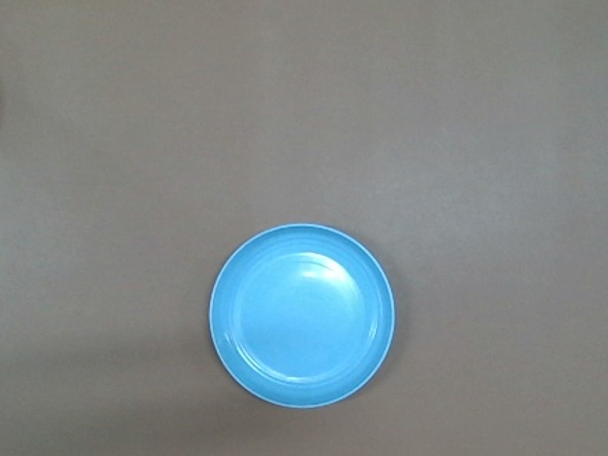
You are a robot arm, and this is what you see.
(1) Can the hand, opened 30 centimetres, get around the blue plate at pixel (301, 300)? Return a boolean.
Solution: True
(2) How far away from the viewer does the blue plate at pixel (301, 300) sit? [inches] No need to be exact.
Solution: About 23 inches
